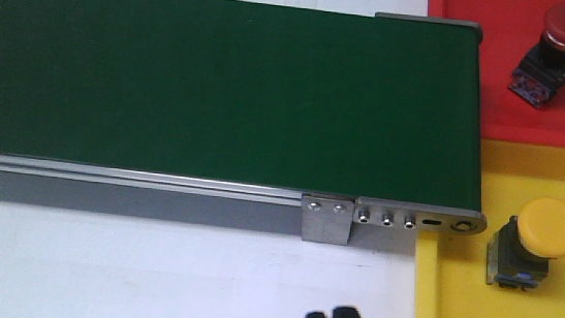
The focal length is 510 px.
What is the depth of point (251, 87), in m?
0.342
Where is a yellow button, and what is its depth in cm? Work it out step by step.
Location: (552, 230)
Endpoints: (551, 198), (551, 257)
Apparent size = 257 − 198 = 59 px
Actual size ≈ 3.6 cm
Distance = focal length × actual size ÷ apparent size = 510 × 3.6 ÷ 59 = 31.1 cm
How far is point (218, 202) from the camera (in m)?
0.382
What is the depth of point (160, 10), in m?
0.367
